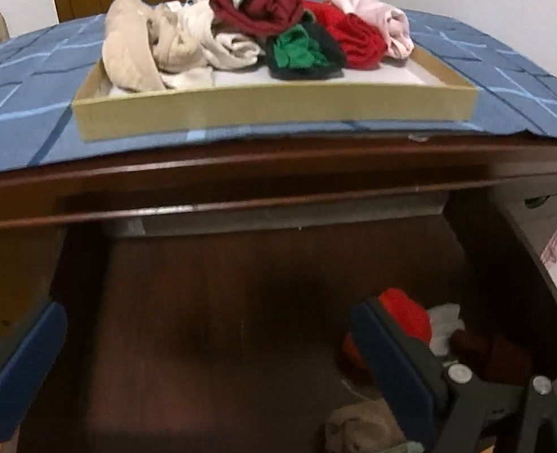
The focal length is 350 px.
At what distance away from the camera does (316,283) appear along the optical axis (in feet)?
1.073

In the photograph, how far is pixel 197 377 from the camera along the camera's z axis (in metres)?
0.252

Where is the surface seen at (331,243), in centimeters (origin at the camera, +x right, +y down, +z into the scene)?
(5.7, 1.8, 36.3)

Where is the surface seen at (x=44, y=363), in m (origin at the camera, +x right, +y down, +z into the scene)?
(-0.066, 0.042, 0.078)

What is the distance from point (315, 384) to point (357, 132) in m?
0.192

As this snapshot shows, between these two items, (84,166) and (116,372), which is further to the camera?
(116,372)

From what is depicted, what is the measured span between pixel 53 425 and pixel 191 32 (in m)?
0.335

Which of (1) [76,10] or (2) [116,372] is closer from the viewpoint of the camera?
(2) [116,372]

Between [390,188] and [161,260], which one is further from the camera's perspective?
[161,260]

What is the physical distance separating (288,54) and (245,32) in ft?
0.142

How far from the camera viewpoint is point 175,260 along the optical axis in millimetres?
332

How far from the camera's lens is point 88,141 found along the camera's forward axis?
0.656 feet

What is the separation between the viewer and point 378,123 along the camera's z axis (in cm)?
23.3

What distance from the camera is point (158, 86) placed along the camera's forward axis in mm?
219

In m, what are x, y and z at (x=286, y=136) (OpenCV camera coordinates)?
(0.006, -0.057, 0.217)

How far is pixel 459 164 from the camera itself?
24.8 cm

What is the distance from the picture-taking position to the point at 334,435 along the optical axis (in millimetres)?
226

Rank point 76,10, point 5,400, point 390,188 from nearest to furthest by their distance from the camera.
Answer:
point 5,400
point 390,188
point 76,10

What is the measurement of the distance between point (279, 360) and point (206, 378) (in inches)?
2.41

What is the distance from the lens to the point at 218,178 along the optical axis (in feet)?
0.704

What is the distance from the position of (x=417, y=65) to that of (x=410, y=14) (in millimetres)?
457

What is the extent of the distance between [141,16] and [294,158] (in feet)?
0.620

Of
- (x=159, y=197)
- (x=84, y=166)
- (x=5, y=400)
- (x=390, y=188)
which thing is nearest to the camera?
(x=5, y=400)
